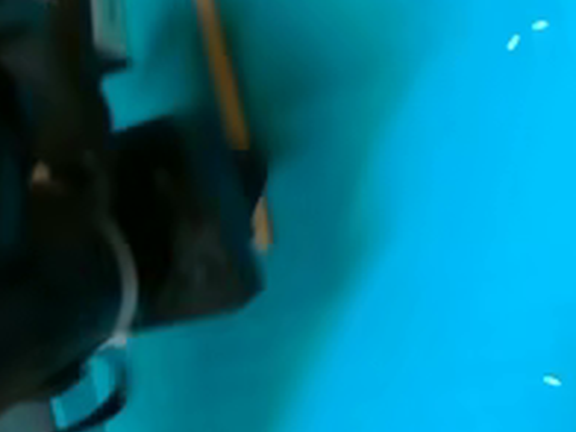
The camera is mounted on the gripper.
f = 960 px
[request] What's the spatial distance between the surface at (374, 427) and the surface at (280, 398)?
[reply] I get 4.6 cm.
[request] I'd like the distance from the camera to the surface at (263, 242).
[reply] 42.1 cm or so.
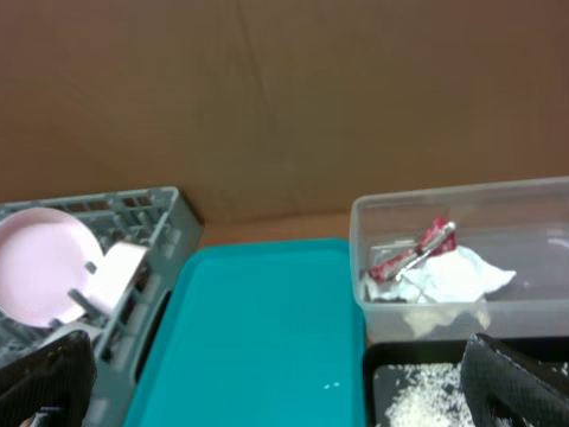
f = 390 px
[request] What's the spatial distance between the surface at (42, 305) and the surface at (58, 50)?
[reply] I get 37.5 cm.
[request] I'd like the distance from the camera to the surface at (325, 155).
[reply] 61.2 cm or so.
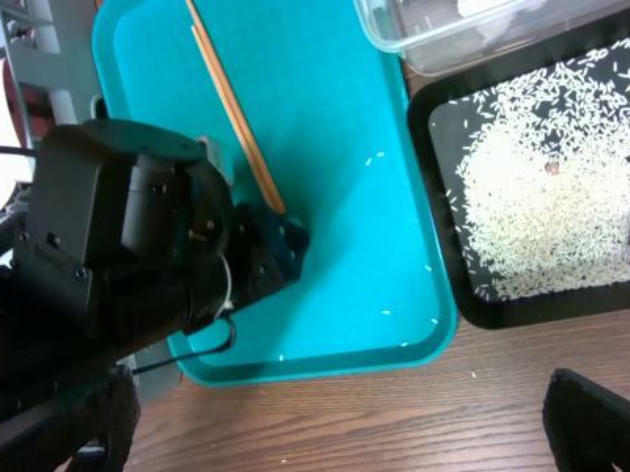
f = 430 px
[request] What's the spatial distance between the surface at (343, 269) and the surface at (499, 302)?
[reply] I get 13.4 cm.
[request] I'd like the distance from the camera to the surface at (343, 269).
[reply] 38.4 cm or so.
